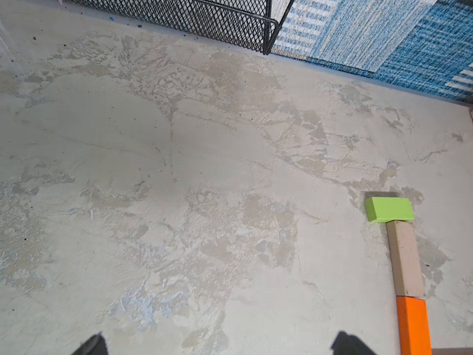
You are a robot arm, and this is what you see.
What's the grasp width for the tan block at pixel column 401, row 232?
about 1.4 inches
Find the distance between the lime-green block at pixel column 386, row 208 and the tan block at pixel column 401, row 232.
about 1.4 inches
distance from camera to the lime-green block at pixel column 386, row 208?
about 13.3 inches
